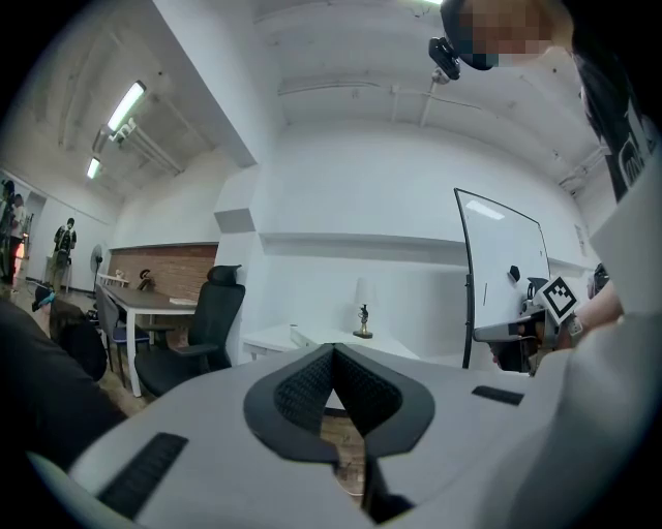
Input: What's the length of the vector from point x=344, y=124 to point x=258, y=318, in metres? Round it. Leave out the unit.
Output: 2.31
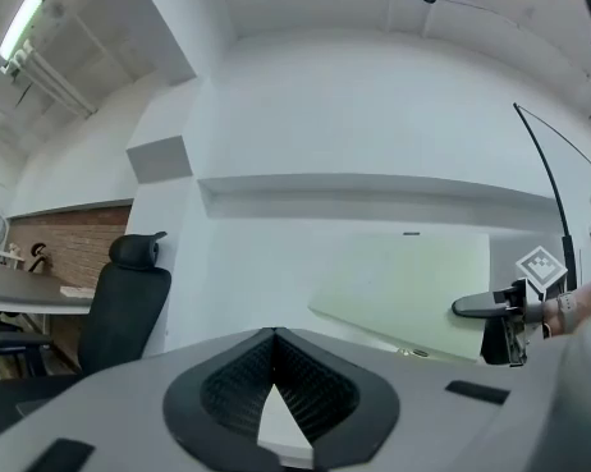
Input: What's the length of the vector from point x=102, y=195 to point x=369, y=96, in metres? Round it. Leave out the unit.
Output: 1.86
